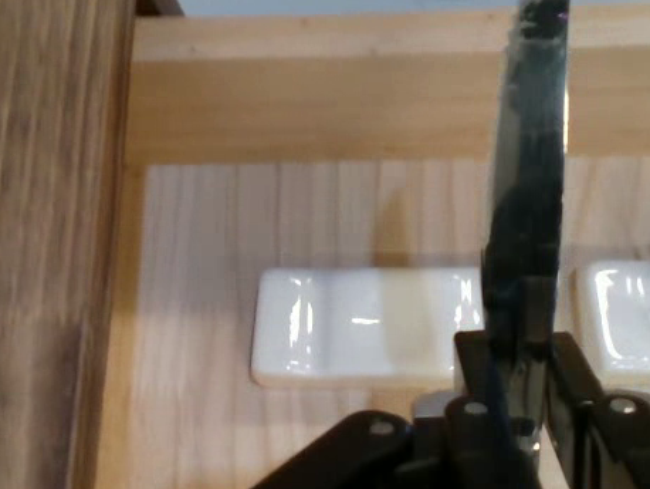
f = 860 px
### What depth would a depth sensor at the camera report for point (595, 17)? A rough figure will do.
About 258 millimeters

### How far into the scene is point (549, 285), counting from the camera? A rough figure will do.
About 158 millimeters

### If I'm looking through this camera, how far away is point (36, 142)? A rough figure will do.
About 243 millimeters

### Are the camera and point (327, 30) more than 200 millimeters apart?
Yes

